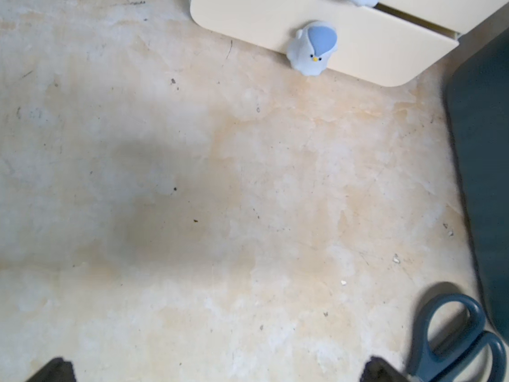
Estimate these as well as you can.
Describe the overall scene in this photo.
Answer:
The camera looks down on a pale beige, mottled surface scattered with small dark specks and bits of debris. A cream drawer unit with a bird-shaped knob stands at the top, and a dark teal object runs along the right edge. Dark-handled scissors lie in the lower right corner, and dark gripper tips show at the bottom edge.
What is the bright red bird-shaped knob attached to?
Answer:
The bird is blue and white, not red; it's on a cream drawer front.
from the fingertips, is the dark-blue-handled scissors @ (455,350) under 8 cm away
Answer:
No
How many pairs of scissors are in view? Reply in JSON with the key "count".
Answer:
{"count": 1}
